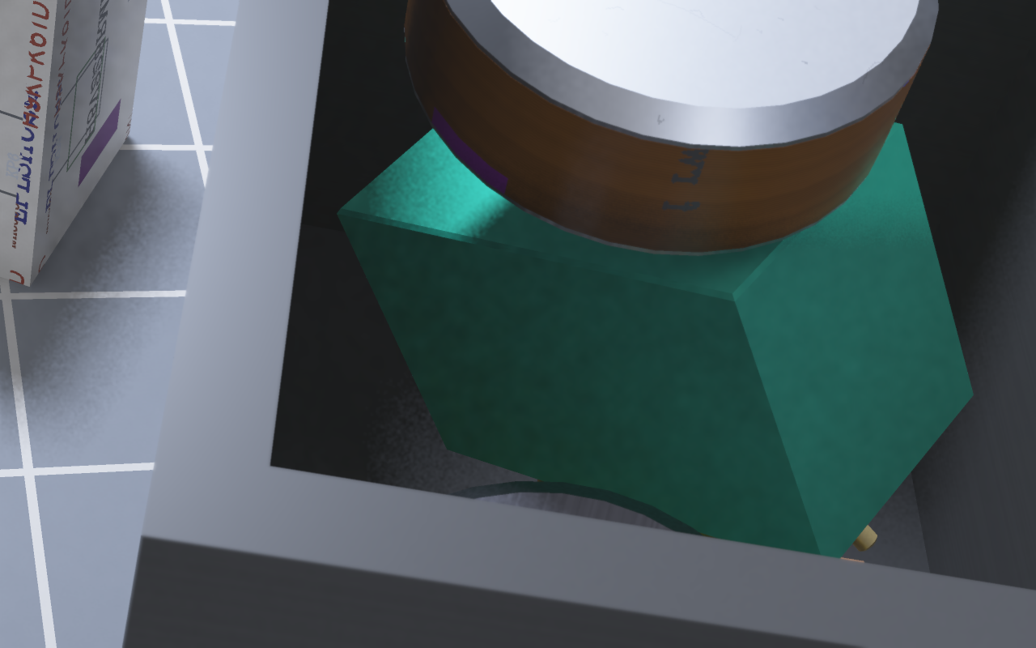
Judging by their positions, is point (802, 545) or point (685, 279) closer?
point (685, 279)

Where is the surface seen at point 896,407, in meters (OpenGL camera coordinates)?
(0.069, -0.015, -0.359)

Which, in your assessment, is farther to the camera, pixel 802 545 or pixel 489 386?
pixel 489 386

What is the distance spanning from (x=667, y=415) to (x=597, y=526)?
17.7 cm

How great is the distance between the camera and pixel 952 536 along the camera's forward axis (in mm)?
479

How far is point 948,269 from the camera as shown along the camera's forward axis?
1.678 ft

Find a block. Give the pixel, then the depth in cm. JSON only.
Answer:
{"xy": [675, 350], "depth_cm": 33.9}

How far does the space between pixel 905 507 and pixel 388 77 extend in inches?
6.73

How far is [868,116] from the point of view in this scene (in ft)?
0.992

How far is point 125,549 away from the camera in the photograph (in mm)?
438

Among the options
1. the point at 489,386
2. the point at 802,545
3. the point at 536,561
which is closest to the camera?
the point at 536,561

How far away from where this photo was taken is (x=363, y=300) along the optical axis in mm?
509

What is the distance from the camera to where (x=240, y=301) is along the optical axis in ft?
0.615

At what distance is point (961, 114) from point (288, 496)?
1.178ft

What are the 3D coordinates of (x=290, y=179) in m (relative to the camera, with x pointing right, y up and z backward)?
(-0.023, 0.015, -0.202)

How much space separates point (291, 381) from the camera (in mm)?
482

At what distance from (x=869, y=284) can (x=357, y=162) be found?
7.77 inches

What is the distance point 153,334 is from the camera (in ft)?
1.597
